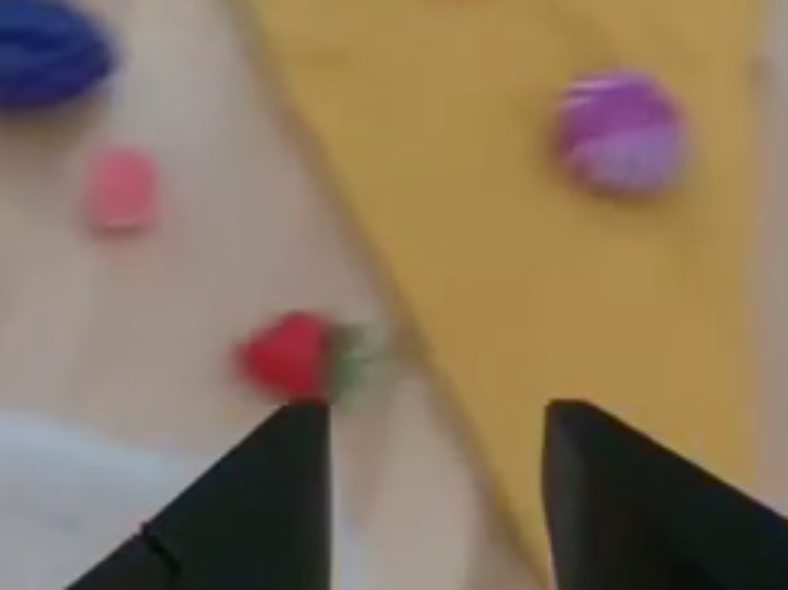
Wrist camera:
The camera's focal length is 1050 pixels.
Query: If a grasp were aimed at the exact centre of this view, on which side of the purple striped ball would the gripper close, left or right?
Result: left
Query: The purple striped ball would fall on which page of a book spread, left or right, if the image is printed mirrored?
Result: left
